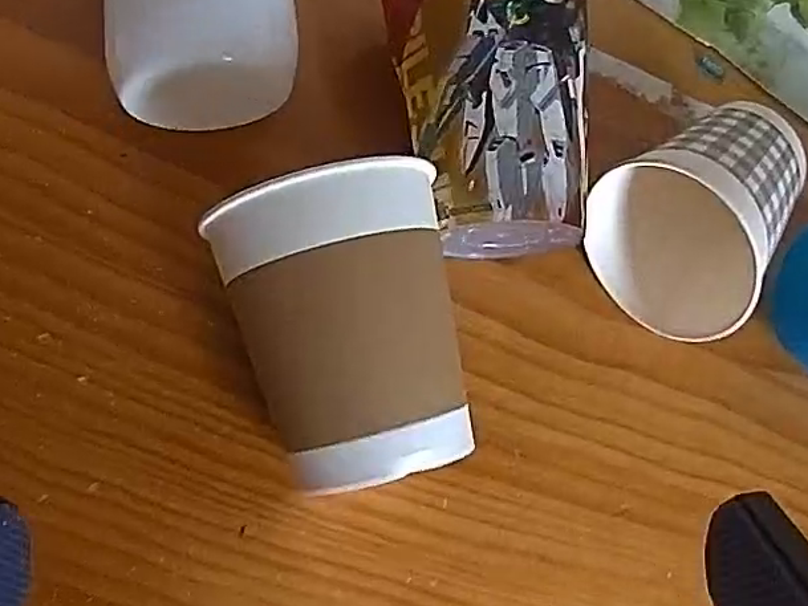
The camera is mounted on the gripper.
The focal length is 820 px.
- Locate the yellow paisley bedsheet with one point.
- I can't spot any yellow paisley bedsheet.
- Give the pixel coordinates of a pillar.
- There isn't a pillar in this view.
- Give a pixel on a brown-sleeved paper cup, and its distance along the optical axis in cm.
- (344, 324), 21.2cm
